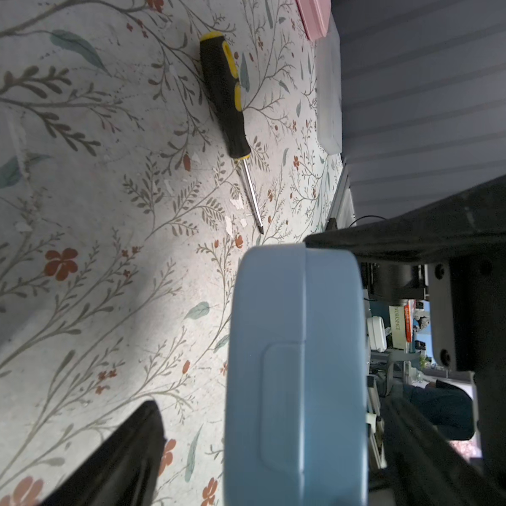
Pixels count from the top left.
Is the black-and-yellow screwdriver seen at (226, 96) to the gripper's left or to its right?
Left

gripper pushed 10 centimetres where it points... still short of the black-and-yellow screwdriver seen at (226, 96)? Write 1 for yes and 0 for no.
1

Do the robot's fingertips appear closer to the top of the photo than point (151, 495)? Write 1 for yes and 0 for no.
1

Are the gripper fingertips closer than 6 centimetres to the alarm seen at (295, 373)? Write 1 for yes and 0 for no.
1

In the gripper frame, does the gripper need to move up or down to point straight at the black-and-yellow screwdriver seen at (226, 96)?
Up

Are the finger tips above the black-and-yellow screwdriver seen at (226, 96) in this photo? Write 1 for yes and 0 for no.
0

